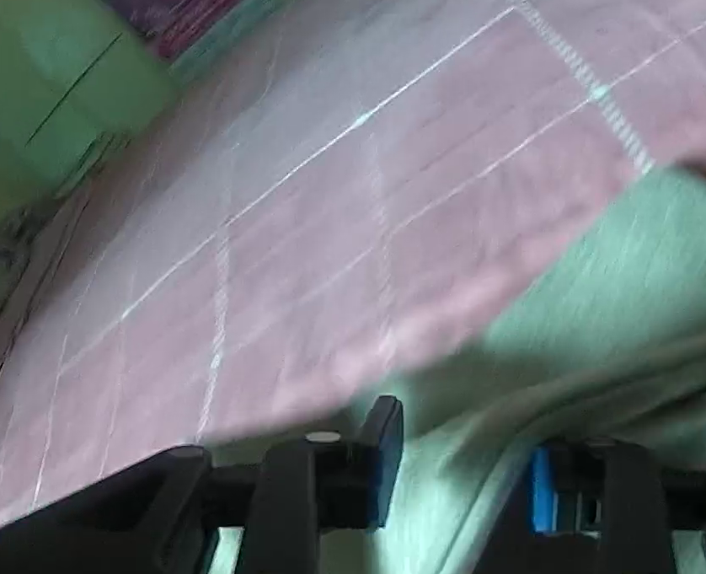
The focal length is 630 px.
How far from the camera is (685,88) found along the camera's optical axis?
0.271m

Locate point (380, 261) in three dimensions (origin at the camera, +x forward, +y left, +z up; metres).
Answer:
(0.358, -0.015, 0.014)

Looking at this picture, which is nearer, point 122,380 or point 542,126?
point 542,126

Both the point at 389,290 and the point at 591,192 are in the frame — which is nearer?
the point at 591,192

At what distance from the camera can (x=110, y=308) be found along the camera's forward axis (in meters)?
0.685

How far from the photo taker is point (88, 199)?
144.0 centimetres

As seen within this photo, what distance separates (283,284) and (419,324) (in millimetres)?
146

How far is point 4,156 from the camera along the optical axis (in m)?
1.943

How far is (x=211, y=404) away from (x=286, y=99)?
42.7cm

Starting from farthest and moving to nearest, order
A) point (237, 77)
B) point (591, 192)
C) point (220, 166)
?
point (237, 77) → point (220, 166) → point (591, 192)

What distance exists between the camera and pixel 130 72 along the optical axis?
1.879 meters

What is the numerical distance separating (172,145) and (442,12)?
2.029ft

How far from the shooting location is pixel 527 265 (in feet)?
0.893

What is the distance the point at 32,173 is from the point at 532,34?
6.810 ft

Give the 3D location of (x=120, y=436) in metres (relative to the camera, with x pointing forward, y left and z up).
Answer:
(0.470, 0.187, -0.116)

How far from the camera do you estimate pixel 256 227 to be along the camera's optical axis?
519mm

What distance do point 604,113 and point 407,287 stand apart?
138 millimetres

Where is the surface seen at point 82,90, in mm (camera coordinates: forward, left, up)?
(1904, 920, 633)

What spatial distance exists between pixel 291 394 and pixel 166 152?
819mm

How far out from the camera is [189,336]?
47.9 cm

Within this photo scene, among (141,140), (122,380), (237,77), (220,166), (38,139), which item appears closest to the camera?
(122,380)

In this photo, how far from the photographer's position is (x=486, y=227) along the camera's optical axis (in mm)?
309
